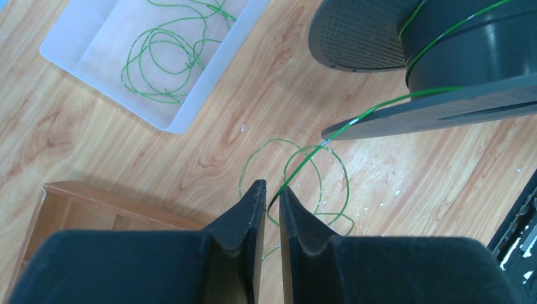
[request] Suppose another picture is butted against this photo's right edge. Is the white tray at column 86, row 45 nearer that shared border than the opposite edge? Answer in JSON.
[reply] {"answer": "no"}
[request] Hand placement for shoving the black spool at column 482, row 59 toward the gripper: left or right side of it, from the camera's view? Answer in JSON.
[reply] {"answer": "right"}
